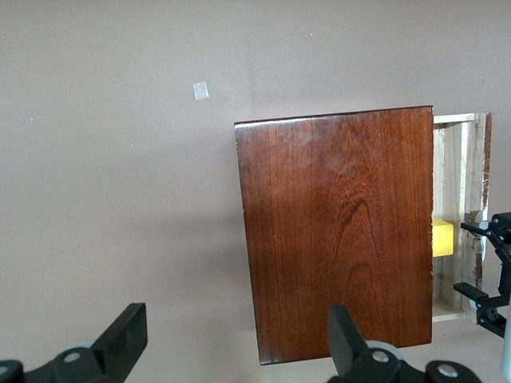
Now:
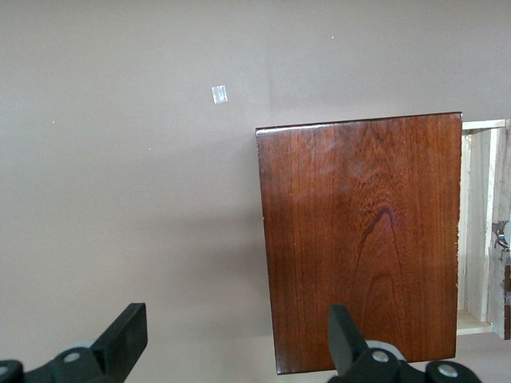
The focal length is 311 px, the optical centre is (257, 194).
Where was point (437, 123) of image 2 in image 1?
[409, 116]
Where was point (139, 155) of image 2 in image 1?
[121, 152]
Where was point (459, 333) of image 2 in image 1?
[435, 319]
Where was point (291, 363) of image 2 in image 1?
[274, 353]
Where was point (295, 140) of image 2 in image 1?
[272, 134]
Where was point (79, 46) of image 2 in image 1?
[57, 42]
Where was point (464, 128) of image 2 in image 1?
[436, 121]
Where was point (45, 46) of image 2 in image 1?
[21, 42]
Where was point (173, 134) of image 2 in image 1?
[155, 131]
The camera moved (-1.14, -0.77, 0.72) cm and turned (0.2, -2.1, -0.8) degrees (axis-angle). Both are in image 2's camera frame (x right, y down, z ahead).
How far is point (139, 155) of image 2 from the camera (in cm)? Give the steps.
Same point in image 1: (121, 152)
Lens distortion: small
With the camera's turn undone = (121, 152) rotated by (-0.2, 2.1, 0.8) degrees = (135, 152)
Shift in x = 135 - 139 = -4 px, too small to triangulate
Depth by eye ≈ 58.5 cm
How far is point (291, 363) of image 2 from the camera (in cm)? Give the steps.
Same point in image 1: (274, 353)
Lens distortion: small
With the camera's turn undone = (274, 353) rotated by (-0.2, 2.1, 0.8) degrees = (283, 355)
Shift in x = 283 - 291 = -8 px, too small to triangulate
Depth by eye ≈ 43.2 cm
